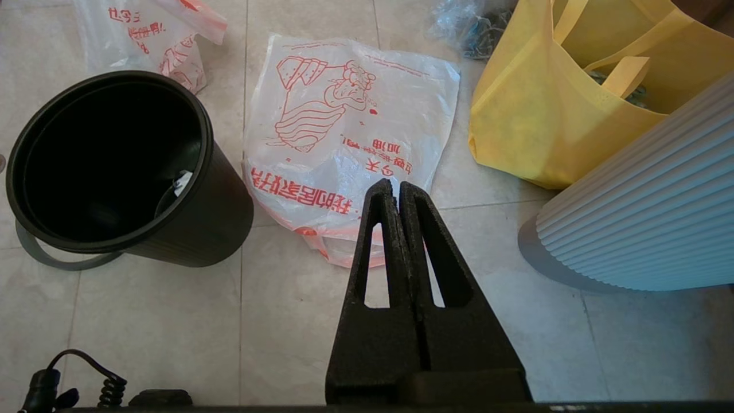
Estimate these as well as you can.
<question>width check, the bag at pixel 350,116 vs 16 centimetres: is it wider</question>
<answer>Yes</answer>
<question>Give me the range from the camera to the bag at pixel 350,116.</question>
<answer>61.7 centimetres</answer>
